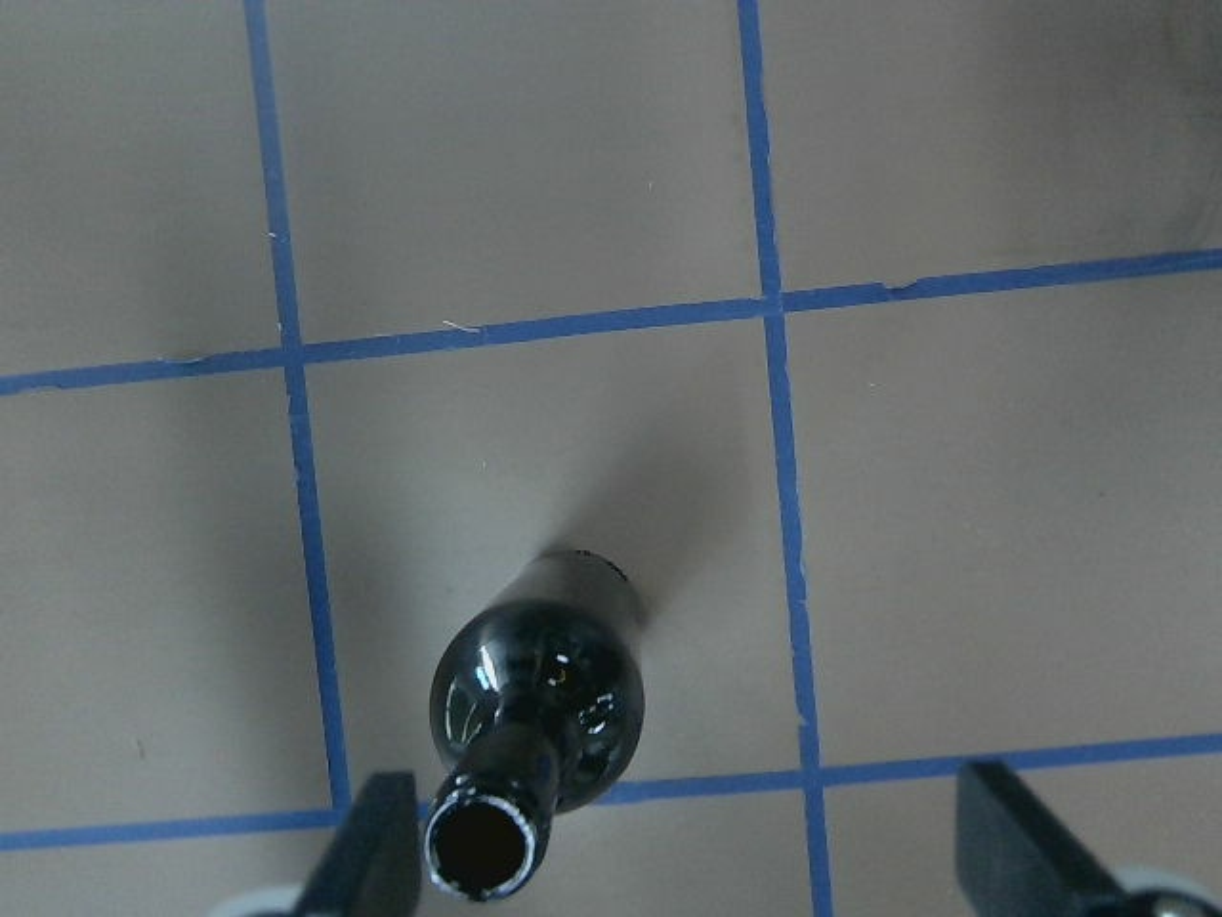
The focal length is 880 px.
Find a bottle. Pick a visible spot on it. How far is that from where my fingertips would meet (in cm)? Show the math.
Where the fingertips would meet: at (682, 784), depth ≈ 16.0 cm
Bottle: at (537, 702), depth ≈ 26.9 cm
Forward = object depth - fingertip depth = 26.9 - 16.0 = 10.9 cm
Right of the fingertips ≈ -3.7 cm
Down from the fingertips ≈ 1.6 cm
Total distance = sqrt(forward^2 + right^2 + down^2) = sqrt(10.9^2 + (-3.7)^2 + 1.6^2) = 11.6 cm
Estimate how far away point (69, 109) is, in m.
0.443
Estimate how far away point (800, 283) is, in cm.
43.5
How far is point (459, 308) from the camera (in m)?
0.441
